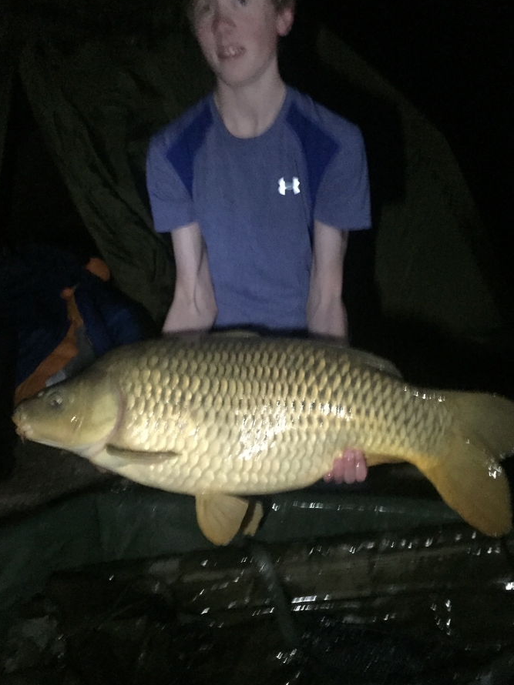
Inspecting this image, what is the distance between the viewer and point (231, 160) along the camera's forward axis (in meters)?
1.38

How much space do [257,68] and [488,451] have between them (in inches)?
35.2

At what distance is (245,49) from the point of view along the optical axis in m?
1.23

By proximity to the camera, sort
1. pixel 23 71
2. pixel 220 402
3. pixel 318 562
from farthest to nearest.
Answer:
1. pixel 23 71
2. pixel 318 562
3. pixel 220 402

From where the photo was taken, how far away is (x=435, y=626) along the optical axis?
1.12 metres

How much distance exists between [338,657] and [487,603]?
32 cm

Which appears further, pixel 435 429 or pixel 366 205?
pixel 366 205

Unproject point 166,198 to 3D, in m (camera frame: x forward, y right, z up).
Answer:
(1.43, -0.22, 0.35)

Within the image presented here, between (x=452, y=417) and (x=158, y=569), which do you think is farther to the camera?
(x=158, y=569)

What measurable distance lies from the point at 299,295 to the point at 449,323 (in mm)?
611

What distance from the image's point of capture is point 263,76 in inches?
51.1

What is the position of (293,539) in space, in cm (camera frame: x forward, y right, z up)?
(124, 8, -41)

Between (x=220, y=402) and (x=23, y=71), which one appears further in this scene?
(x=23, y=71)

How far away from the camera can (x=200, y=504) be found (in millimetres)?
1012

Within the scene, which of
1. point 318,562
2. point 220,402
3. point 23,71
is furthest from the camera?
point 23,71

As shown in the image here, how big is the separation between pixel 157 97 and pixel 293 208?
1.99 ft

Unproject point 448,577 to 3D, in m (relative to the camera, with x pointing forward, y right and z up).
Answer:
(1.18, 0.38, -0.47)

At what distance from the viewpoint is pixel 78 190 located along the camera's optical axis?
174 centimetres

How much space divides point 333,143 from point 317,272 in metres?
0.29

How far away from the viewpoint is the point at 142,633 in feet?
3.66

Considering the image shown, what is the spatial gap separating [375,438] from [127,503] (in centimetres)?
55

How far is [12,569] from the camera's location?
111 centimetres

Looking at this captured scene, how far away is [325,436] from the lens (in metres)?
0.96
